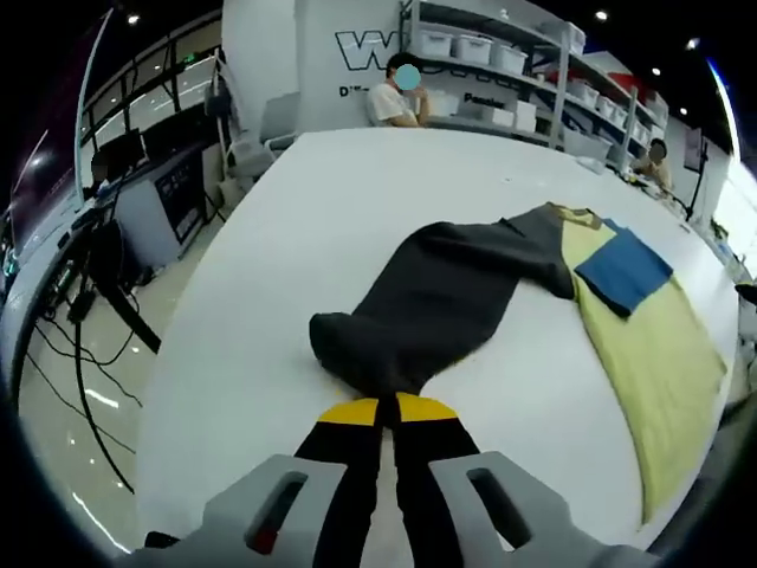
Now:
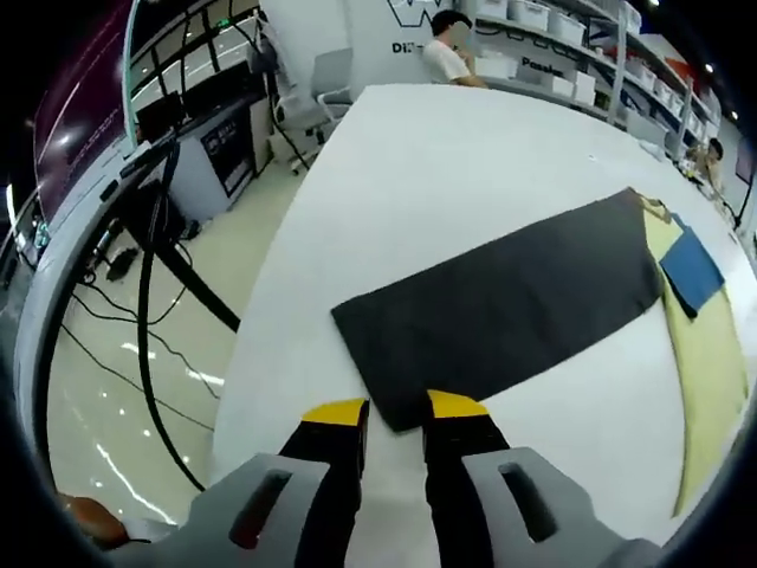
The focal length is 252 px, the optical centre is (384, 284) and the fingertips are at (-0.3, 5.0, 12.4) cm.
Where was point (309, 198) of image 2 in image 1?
[231, 239]
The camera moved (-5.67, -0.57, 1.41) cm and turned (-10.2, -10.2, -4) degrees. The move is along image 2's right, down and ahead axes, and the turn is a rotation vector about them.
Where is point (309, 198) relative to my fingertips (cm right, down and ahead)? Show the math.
Same point in image 1: (231, 239)
Lens distortion: too large to triangulate
Depth ~ 25.0 cm
Right of the camera ~ -8.1 cm
Down from the camera ~ -9.2 cm
From the fingertips = (right, down, depth) - fingertips = (-8.1, -9.2, 25.0) - (-0.3, 5.0, 12.4) = (-7.8, -14.2, 12.6) cm
Between the fingers? no
